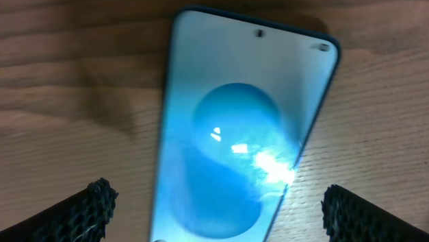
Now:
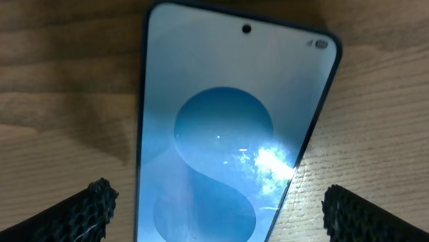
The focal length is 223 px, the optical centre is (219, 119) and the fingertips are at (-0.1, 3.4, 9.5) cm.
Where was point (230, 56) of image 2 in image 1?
[245, 57]
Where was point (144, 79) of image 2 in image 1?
[166, 76]
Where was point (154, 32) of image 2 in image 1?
[181, 35]
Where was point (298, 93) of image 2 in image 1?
[302, 90]
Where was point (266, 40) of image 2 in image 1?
[276, 44]
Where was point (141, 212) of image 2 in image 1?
[159, 196]
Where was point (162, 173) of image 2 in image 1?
[181, 157]
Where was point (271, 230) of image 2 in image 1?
[275, 215]
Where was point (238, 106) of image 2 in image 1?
[250, 100]
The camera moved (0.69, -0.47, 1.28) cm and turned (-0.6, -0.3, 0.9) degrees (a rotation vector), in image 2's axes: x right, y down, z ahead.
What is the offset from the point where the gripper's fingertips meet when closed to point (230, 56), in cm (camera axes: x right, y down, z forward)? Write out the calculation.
Match in image 1: (245, 57)
Lens distortion: small
With the camera's turn undone = (245, 57) rotated by (0.6, 0.3, -0.9) degrees = (245, 54)
Shift in x = 245 - 230 = 15 px
Pixels from centre = 245 - 219 = 26 px
Depth = (focal length * move right - pixels from centre * move ahead) / shift = (223 * 0.69 - 26 * 1.28) / 15 = (153.87 - 33.28) / 15 = 120.59 / 15 = 8.0 cm
Right of the camera = (x - centre x) * depth / focal length = (230 - 219) * 8.0 / 223 = 0.4 cm
Down from the camera = (y - centre y) * depth / focal length = (56 - 119) * 8.0 / 223 = -2.3 cm
From the fingertips = (right, down, depth) - fingertips = (0.4, -2.3, 8.0) - (-0.1, 3.4, 9.5) = (0.5, -5.7, -1.5) cm
Would closing now pinch that exact spot? no
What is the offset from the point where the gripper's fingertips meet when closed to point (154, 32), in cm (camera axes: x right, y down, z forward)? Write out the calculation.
Match in image 1: (181, 35)
Lens distortion: small
With the camera's turn undone = (181, 35) rotated by (0.6, 0.3, -0.9) degrees = (181, 33)
Shift in x = 181 - 154 = 27 px
Pixels from centre = 181 - 219 = -38 px
Depth = (focal length * move right - pixels from centre * move ahead) / shift = (223 * 0.69 - (-38) * 1.28) / 27 = (153.87 - (-48.64)) / 27 = 202.51 / 27 = 7.5 cm
Right of the camera = (x - centre x) * depth / focal length = (154 - 219) * 7.5 / 223 = -2.2 cm
Down from the camera = (y - centre y) * depth / focal length = (32 - 119) * 7.5 / 223 = -2.9 cm
From the fingertips = (right, down, depth) - fingertips = (-2.2, -2.9, 7.5) - (-0.1, 3.4, 9.5) = (-2.1, -6.3, -2.0) cm
Would closing now pinch that exact spot? no
